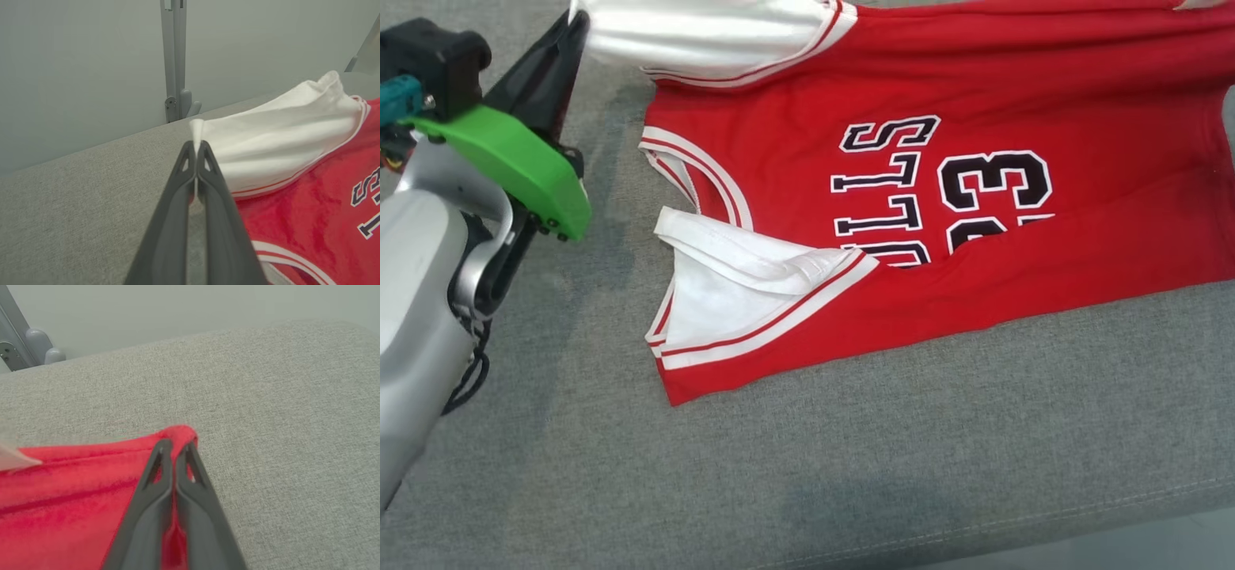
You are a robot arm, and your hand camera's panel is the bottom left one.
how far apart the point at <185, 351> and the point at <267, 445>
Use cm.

13.3

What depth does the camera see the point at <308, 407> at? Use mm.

230

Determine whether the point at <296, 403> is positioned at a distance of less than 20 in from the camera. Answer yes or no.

Yes.

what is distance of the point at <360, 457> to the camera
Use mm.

203

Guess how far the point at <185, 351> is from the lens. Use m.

0.287

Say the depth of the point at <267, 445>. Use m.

0.208

